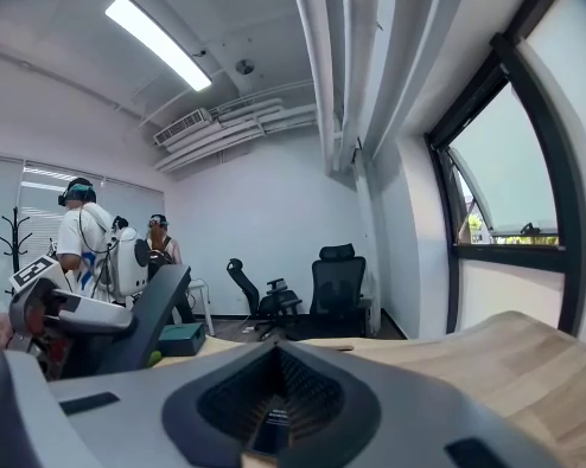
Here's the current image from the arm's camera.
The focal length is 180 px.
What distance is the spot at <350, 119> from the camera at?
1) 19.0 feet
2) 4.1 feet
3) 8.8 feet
2
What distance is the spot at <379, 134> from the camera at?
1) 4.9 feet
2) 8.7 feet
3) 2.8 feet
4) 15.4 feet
1
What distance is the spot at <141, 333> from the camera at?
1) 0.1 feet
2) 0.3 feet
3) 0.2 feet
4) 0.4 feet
4
